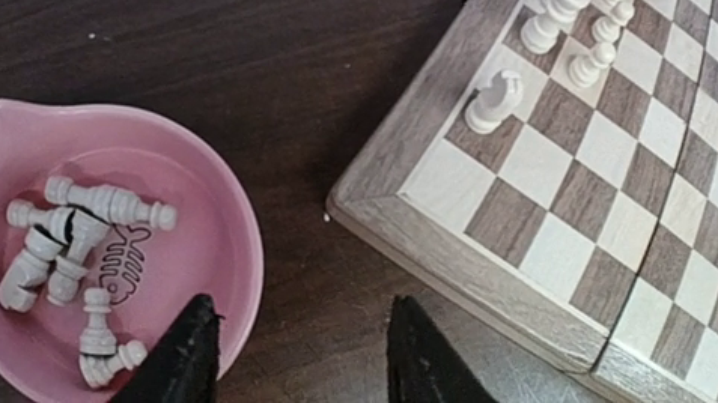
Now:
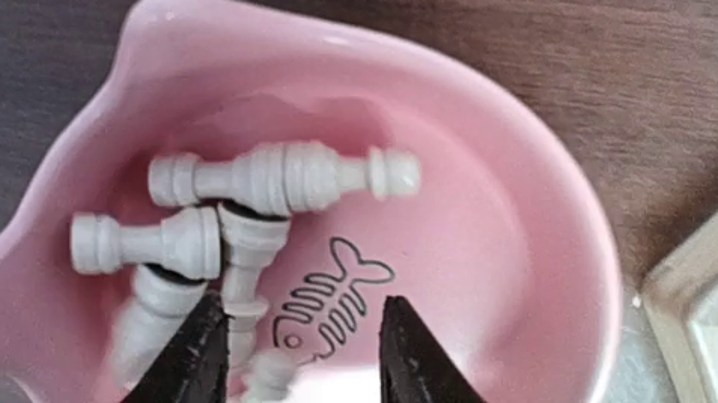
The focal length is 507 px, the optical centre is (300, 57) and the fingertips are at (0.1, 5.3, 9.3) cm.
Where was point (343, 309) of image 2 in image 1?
[131, 260]
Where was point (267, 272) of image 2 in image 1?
[90, 253]
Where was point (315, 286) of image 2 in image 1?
[113, 251]
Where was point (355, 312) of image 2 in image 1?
[138, 259]
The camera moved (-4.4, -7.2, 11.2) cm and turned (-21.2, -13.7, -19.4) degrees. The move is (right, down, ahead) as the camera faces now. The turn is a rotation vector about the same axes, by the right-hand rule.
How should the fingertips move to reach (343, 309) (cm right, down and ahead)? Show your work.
Same point in image 1: (131, 260)
Lens distortion: large, but it mostly cancels out here
Without the rotation = (131, 260) rotated by (21.2, 13.7, 19.4) degrees = (242, 20)
Parallax in y = 20 - 309 = -289 px
Pixels from centre = 20 - 57 = -37 px
Depth = (focal length * move down - pixels from centre * move ahead) / parallax = (507 * (-7.2) - (-37) * 11.2) / (-289) = (-3650.4 - (-414.4)) / (-289) = -3236 / (-289) = 11.2 cm
Right of the camera ≈ 1.1 cm
Down from the camera ≈ 6.1 cm
From the fingertips = (right, down, depth) - fingertips = (1.1, 6.1, 11.2) - (0.1, 5.3, 9.3) = (1.0, 0.8, 1.9) cm
If I closed now, would that point be between the fingertips? maybe
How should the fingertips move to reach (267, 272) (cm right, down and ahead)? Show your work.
Same point in image 1: (90, 253)
Lens distortion: large, but it mostly cancels out here
Without the rotation = (90, 253) rotated by (21.2, 13.7, 19.4) degrees = (210, 1)
Parallax in y = 1 - 272 = -271 px
Pixels from centre = 1 - 57 = -56 px
Depth = (focal length * move down - pixels from centre * move ahead) / parallax = (507 * (-7.2) - (-56) * 11.2) / (-271) = (-3650.4 - (-627.2)) / (-271) = -3023.2 / (-271) = 11.2 cm
Right of the camera ≈ -0.8 cm
Down from the camera ≈ 5.0 cm
From the fingertips = (right, down, depth) - fingertips = (-0.8, 5.0, 11.2) - (0.1, 5.3, 9.3) = (-0.9, -0.3, 1.9) cm
If I closed now, would that point be between the fingertips? no
